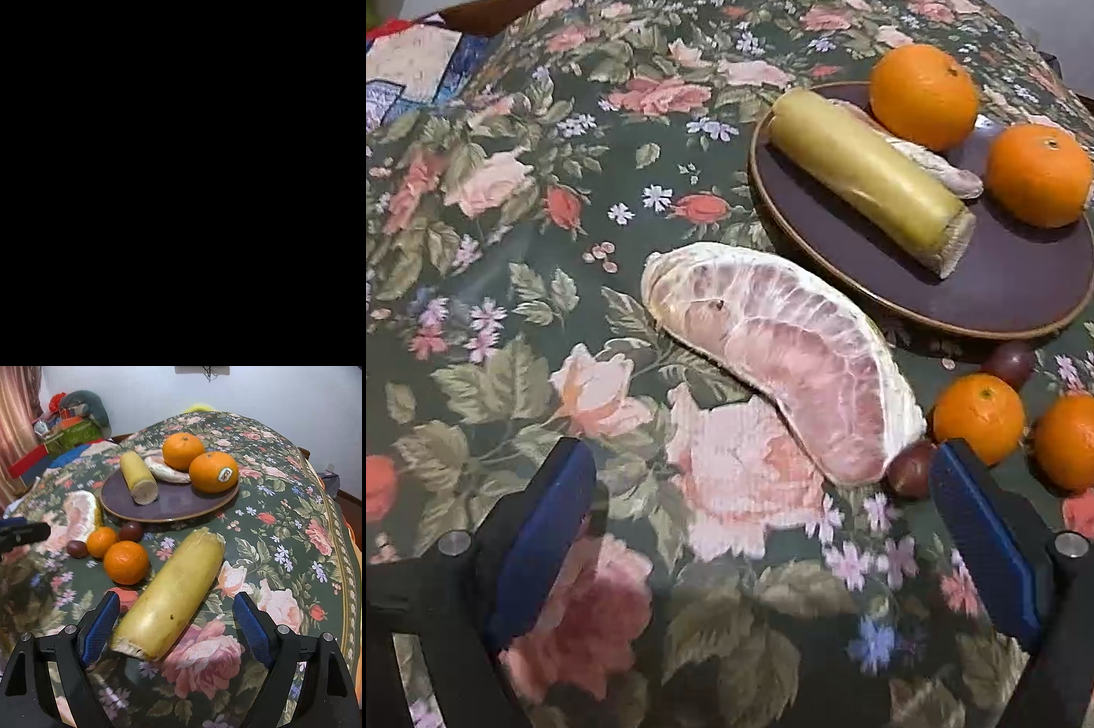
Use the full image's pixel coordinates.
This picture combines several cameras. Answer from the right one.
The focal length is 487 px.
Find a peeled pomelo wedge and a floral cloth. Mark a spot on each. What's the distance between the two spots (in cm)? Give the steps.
Peeled pomelo wedge: at (794, 349), depth ~ 16.4 cm
Floral cloth: at (486, 318), depth ~ 15.4 cm
Difference in the image plane ~ 11.0 cm
Depth difference = 16.4 - 15.4 = 1.0 cm
Straight-line distance = sqrt(difference in the image plane**2 + depth difference**2) = sqrt(11.0**2 + 1.0**2) = 11.0 cm
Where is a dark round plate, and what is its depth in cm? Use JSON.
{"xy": [1015, 279], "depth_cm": 21.7}
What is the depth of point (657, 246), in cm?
19.9
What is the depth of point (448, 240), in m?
0.181
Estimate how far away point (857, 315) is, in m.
0.171
